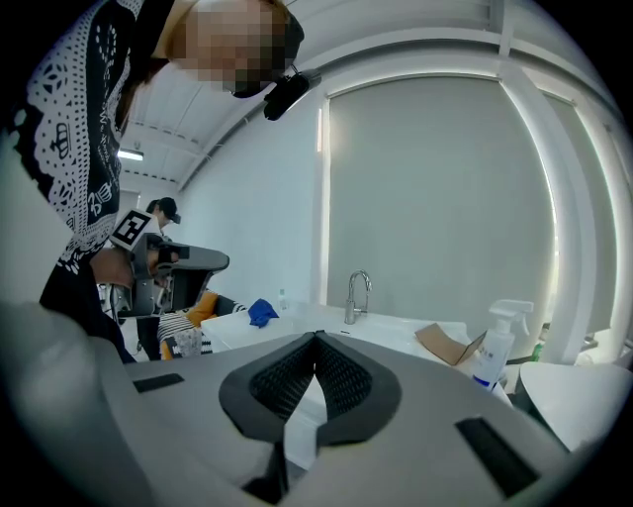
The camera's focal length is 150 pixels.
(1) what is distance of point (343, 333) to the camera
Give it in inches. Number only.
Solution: 24.1
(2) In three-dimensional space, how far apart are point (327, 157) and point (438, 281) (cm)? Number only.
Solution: 110.1
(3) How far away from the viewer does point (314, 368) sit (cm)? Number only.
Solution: 10.0
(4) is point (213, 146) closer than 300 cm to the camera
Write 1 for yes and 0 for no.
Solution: 1
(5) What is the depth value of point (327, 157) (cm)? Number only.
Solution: 98.5
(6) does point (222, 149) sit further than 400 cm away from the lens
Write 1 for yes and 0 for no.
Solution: 0
